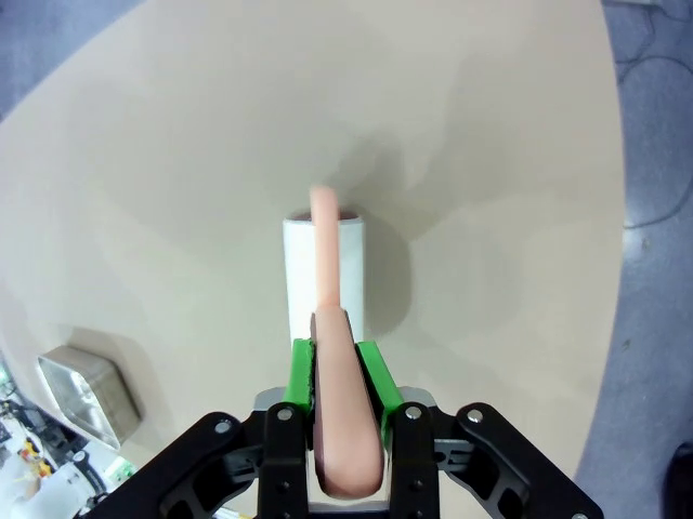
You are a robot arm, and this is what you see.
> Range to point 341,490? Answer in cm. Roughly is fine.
10 cm.
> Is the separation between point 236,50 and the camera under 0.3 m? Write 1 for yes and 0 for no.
1
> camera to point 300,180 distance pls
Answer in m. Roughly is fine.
0.26 m.
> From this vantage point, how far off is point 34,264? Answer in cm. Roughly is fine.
46 cm.
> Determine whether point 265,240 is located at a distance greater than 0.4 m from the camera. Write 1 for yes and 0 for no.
0
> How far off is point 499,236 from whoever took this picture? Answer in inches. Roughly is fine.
9 in.
